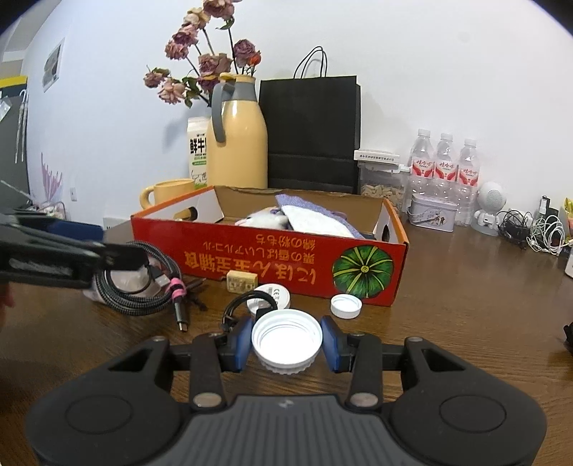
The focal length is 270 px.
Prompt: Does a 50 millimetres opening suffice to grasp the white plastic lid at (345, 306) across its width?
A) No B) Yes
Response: B

